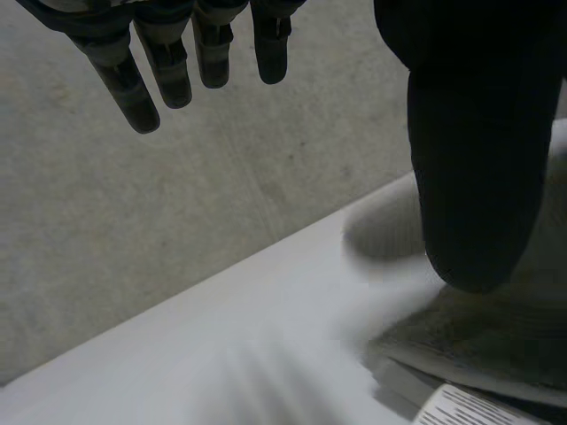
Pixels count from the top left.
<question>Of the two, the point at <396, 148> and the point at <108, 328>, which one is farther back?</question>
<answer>The point at <396, 148> is the farther one.</answer>
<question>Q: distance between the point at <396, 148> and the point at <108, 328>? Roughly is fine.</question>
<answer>About 73 centimeters apart.</answer>
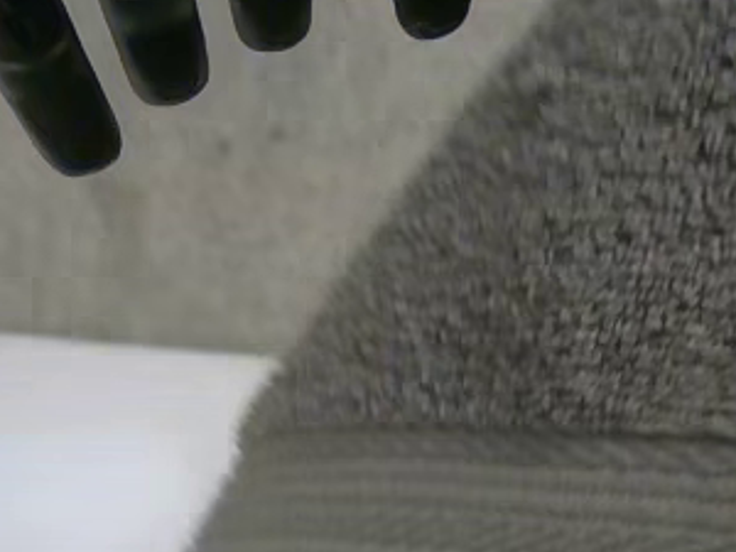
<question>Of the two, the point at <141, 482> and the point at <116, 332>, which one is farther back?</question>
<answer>The point at <116, 332> is the farther one.</answer>
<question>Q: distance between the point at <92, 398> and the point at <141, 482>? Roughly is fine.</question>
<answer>About 11 centimeters apart.</answer>
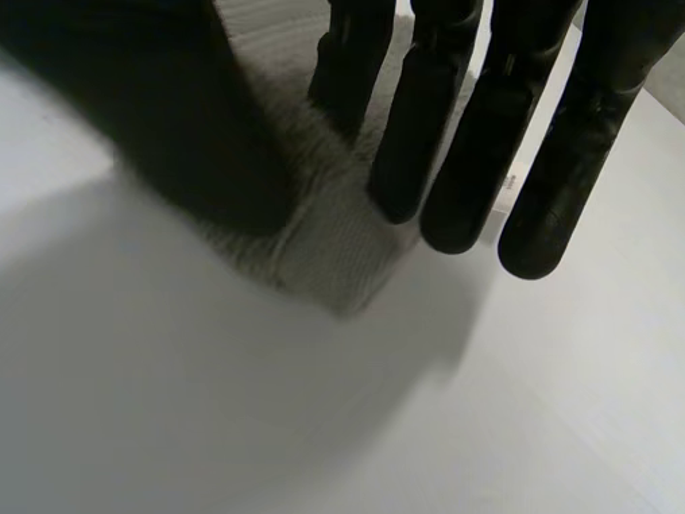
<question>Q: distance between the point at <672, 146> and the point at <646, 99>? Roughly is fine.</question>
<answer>About 9 centimeters apart.</answer>
